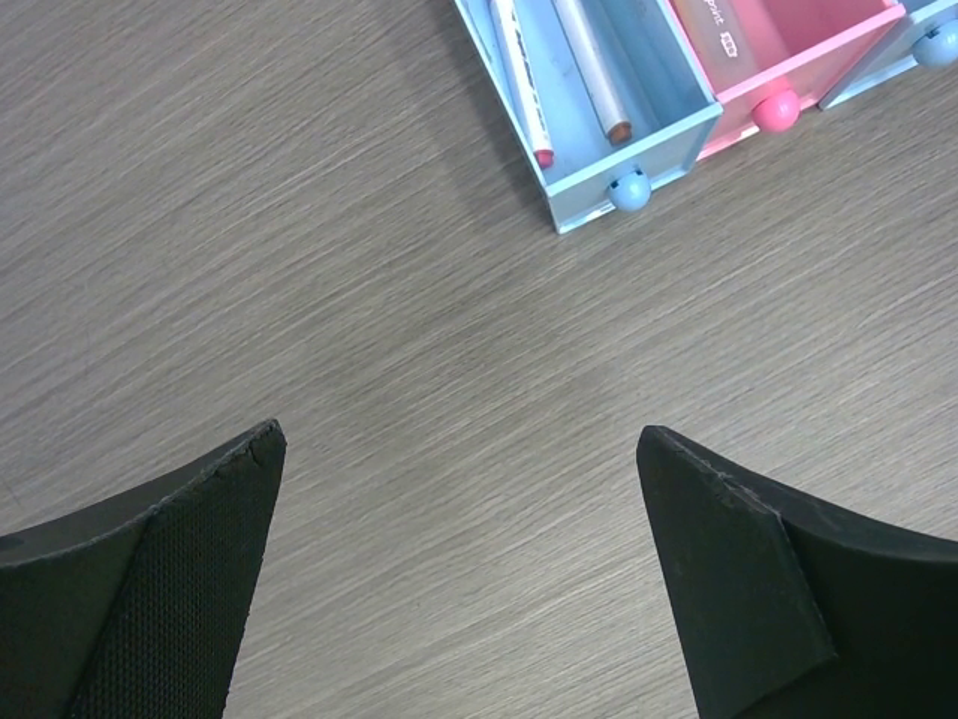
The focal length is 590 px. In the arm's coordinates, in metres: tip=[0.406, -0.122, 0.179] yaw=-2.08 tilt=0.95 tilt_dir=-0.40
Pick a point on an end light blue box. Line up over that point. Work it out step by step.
End light blue box: at (596, 179)
Where the gripper would land: (517, 417)
Gap right in the image ≈ 0.038 m
Gap up in the image ≈ 0.099 m
Image right, in the arm's axes = (cos(yaw), sin(yaw)) = (cos(-2.08), sin(-2.08)) = (-0.487, -0.873)
Image up, in the arm's axes = (-sin(yaw), cos(yaw)) = (0.873, -0.487)
Move = gap right × image right + gap up × image up = 0.038 × (-0.487, -0.873) + 0.099 × (0.873, -0.487) = (0.068, -0.081) m
New position = tip + move = (0.406, -0.122) + (0.068, -0.081) = (0.474, -0.203) m
Length of the move = √(0.068² + (-0.081)²) = 0.106 m
Lined up to begin with (within 0.02 m)? 0.106 ≥ 0.02, so no
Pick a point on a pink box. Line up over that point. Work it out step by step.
Pink box: at (764, 53)
Where the gripper would land: (517, 417)
Gap right in the image ≈ 0.127 m
Gap up in the image ≈ 0.184 m
Image right, in the arm's axes = (cos(yaw), sin(yaw)) = (cos(-2.08), sin(-2.08)) = (-0.487, -0.873)
Image up, in the arm's axes = (-sin(yaw), cos(yaw)) = (0.873, -0.487)
Move = gap right × image right + gap up × image up = 0.127 × (-0.487, -0.873) + 0.184 × (0.873, -0.487) = (0.099, -0.200) m
New position = tip + move = (0.406, -0.122) + (0.099, -0.200) = (0.505, -0.322) m
Length of the move = √(0.099² + (-0.200)²) = 0.223 m
Lined up to begin with (within 0.02 m)? 0.223 ≥ 0.02, so no
